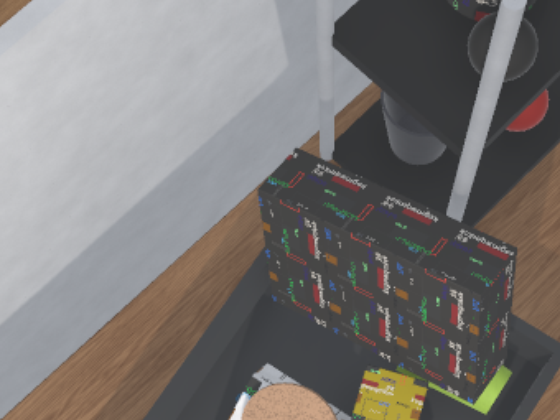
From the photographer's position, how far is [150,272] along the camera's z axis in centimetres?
167.5

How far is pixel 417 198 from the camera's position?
1.30 metres

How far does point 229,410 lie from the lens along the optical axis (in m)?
1.25

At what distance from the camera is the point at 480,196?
1.30 meters

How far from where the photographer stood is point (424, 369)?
45.22 inches

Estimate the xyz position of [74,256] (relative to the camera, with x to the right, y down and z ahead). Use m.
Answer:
(-0.236, 0.053, 1.436)

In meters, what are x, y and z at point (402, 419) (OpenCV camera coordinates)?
(0.113, 0.193, 1.150)

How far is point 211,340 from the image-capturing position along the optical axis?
47.27 inches

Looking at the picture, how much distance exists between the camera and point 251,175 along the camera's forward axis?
169.3 centimetres

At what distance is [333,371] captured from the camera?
1259 millimetres

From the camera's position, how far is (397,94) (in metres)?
1.05
